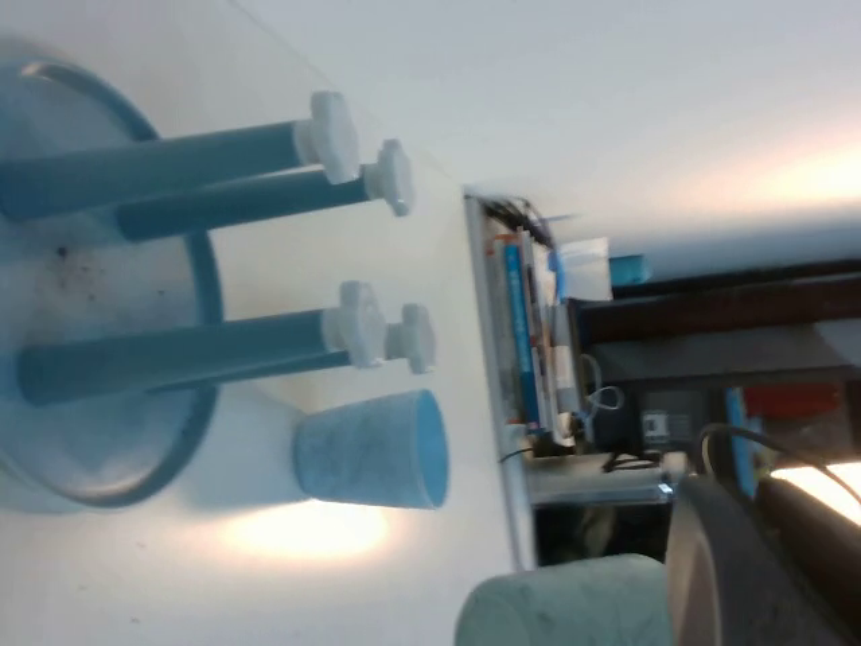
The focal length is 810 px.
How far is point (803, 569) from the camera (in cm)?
9.0
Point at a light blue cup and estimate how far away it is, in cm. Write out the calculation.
Position in the image: (374, 451)
Edges: (293, 449), (447, 449)
Size in pixels = 447 - 293 = 154 px
Actual size ≈ 10.8 cm
Distance from the camera = focal length × actual size / size in pixels = 810 × 10.8 / 154 = 56.8 cm
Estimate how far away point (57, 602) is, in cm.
33.5
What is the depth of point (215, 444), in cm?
46.4
